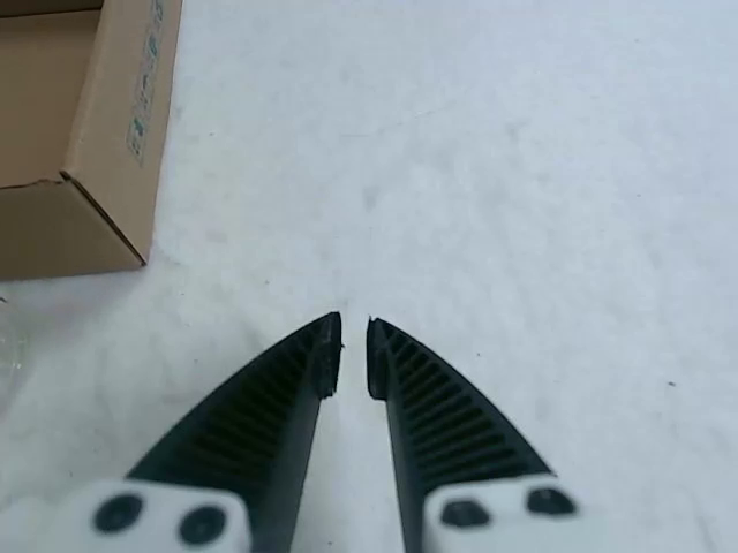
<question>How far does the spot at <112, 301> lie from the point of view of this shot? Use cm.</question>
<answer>Around 19.3 centimetres</answer>
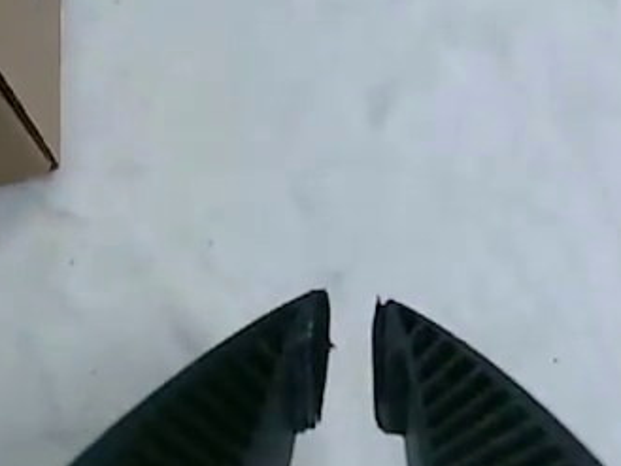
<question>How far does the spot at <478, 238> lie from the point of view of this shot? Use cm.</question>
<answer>Around 18.9 centimetres</answer>
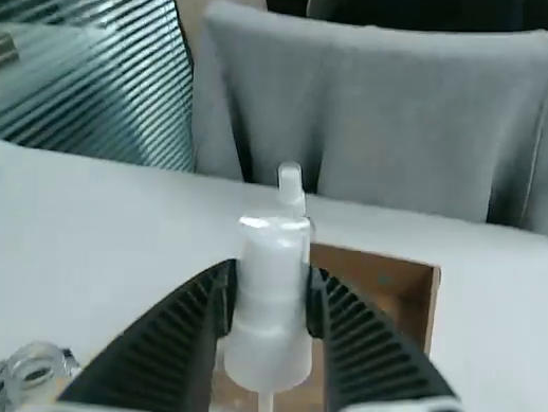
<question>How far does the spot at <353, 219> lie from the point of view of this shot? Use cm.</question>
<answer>Around 53.8 centimetres</answer>
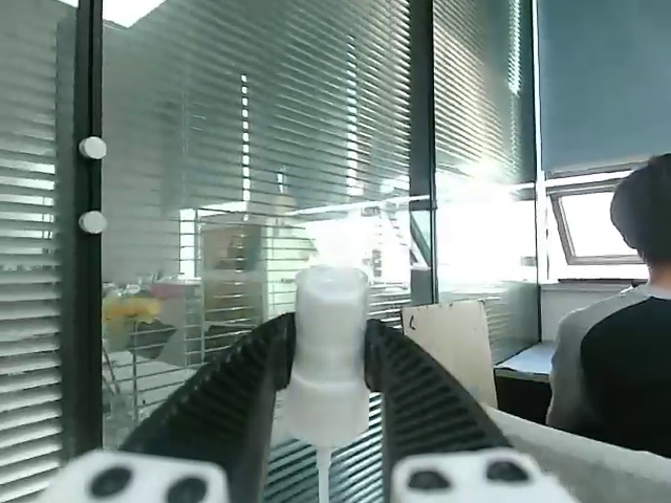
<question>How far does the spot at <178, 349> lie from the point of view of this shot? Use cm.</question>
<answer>Around 73.1 centimetres</answer>
